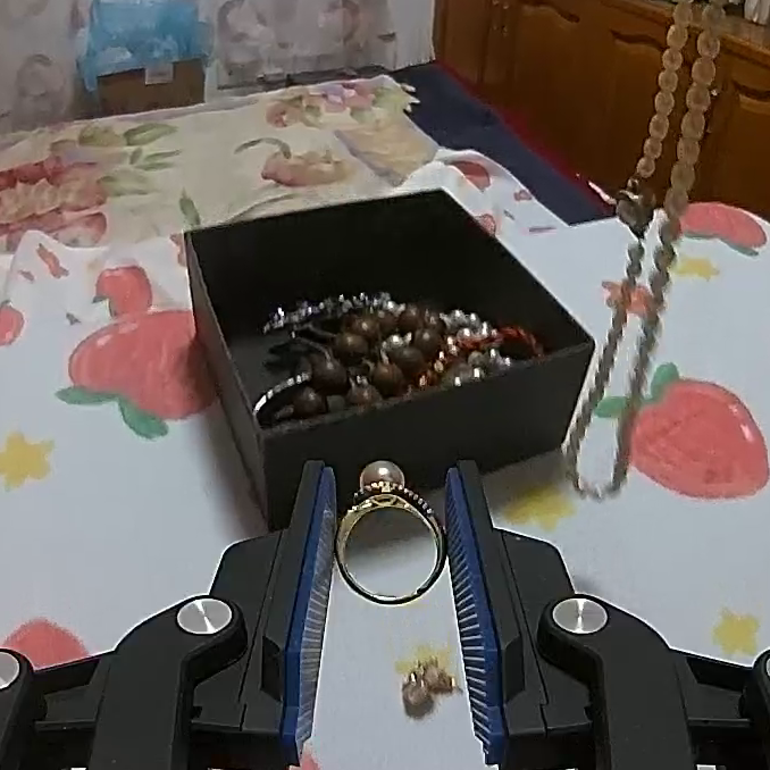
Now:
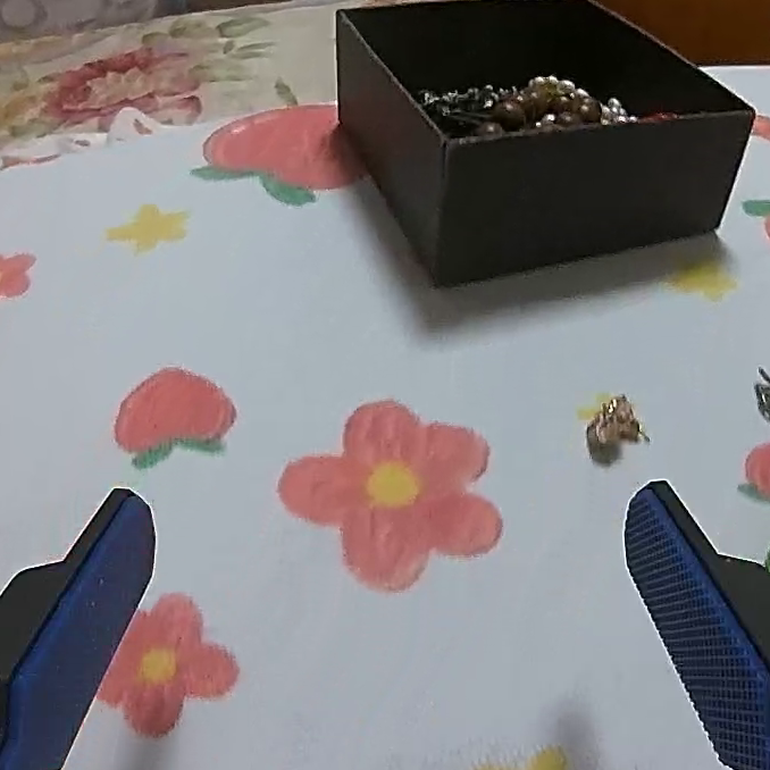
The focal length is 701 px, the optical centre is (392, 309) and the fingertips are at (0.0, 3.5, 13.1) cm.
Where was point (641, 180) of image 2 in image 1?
[469, 424]
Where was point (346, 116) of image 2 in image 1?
[201, 331]
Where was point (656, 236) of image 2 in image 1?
[494, 463]
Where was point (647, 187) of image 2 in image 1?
[478, 428]
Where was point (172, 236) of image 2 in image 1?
[37, 473]
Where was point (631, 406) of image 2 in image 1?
[445, 662]
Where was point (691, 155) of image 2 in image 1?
[523, 394]
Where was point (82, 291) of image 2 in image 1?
out of view
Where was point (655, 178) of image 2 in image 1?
[486, 420]
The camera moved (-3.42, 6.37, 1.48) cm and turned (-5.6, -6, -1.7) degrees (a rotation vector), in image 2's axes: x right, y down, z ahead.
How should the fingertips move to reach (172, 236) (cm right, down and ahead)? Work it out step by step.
In image 1: (37, 473)
Lens distortion: too large to triangulate
Depth by eye ≈ 25.7 cm
Right of the camera ≈ -8.4 cm
Down from the camera ≈ -2.8 cm
From the fingertips = (right, down, depth) - fingertips = (-8.4, -2.8, 25.7) - (0.0, 3.5, 13.1) = (-8.4, -6.3, 12.6) cm
Between the fingers? no
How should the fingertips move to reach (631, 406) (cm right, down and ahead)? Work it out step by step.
In image 1: (445, 662)
Lens distortion: too large to triangulate
Depth by eye ≈ 19.9 cm
Right of the camera ≈ 7.1 cm
Down from the camera ≈ 2.9 cm
From the fingertips = (right, down, depth) - fingertips = (7.1, 2.9, 19.9) - (0.0, 3.5, 13.1) = (7.1, -0.6, 6.8) cm
Between the fingers? no
